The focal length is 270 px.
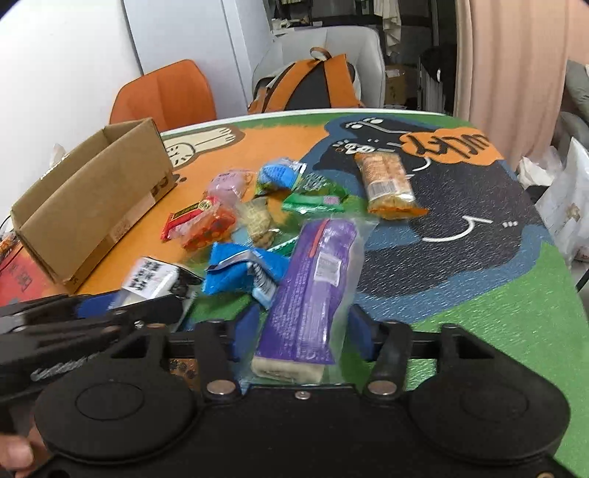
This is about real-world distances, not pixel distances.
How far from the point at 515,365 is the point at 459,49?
1.627 m

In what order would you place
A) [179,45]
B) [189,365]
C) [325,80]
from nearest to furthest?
1. [189,365]
2. [325,80]
3. [179,45]

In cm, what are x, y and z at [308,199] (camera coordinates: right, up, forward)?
(0.5, 3.5, 22.3)

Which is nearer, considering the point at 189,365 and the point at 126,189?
the point at 189,365

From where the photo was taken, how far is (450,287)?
17.4 centimetres

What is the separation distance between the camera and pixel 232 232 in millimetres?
213

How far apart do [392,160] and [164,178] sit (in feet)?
0.884

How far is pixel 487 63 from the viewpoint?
983mm

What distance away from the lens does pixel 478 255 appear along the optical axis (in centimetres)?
18.8

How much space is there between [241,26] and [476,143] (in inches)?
39.52

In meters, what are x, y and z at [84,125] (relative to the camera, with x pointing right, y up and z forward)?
(-0.857, 0.461, 0.757)

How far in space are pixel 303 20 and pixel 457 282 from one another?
3.093 m

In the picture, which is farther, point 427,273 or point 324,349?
point 427,273

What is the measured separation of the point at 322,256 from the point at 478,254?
0.138 meters

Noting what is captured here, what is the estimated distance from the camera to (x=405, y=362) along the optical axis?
6.7 cm

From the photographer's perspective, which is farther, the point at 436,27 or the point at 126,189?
the point at 436,27

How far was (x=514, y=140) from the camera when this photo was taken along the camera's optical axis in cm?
126.2

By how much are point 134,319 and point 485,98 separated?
5.660ft

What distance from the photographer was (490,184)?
0.249m

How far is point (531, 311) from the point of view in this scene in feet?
0.471

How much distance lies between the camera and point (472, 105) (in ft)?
3.879

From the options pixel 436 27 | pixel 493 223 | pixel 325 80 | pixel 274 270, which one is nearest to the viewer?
pixel 274 270

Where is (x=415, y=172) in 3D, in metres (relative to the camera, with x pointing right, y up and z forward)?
(0.125, 0.077, 0.280)
